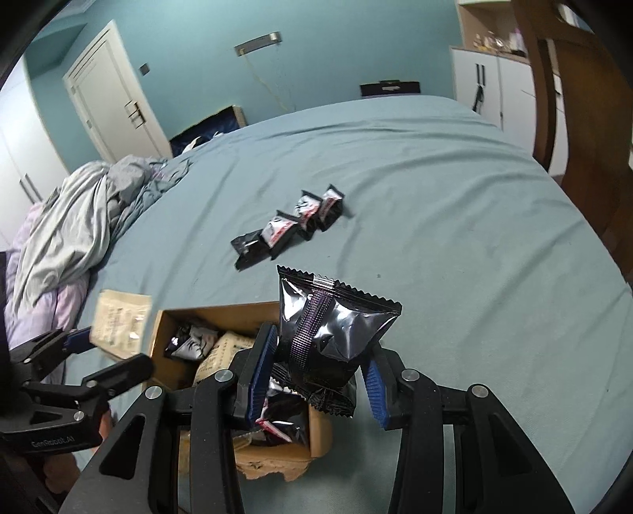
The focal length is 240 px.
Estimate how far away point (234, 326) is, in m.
0.246
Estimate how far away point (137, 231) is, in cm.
54.2
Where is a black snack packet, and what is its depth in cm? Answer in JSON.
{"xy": [330, 324], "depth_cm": 9.6}
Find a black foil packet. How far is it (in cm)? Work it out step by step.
Location: (306, 209)
Opposite edges: (302, 236), (310, 192)
Apparent span = √((310 − 302)² + (236 − 192)²) = 45 px
Physical span ≈ 6.8 cm
Distance from the camera = focal length × physical span ÷ apparent span = 240 × 6.8 ÷ 45 = 36.3 cm
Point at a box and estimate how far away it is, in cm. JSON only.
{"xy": [289, 459], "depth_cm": 12.8}
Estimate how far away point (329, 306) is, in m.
0.098
